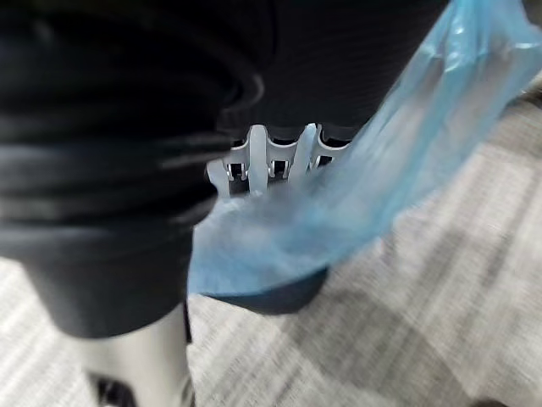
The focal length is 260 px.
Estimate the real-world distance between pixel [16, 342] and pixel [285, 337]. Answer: 50.5 cm
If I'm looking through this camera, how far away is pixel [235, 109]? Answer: 7.1 cm
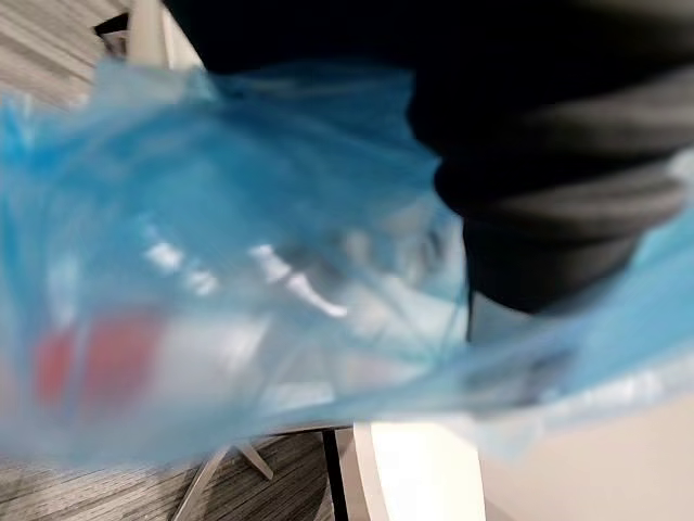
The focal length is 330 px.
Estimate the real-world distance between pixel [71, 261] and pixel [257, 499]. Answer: 95.0 cm
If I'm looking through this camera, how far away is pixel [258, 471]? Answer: 85.5 cm
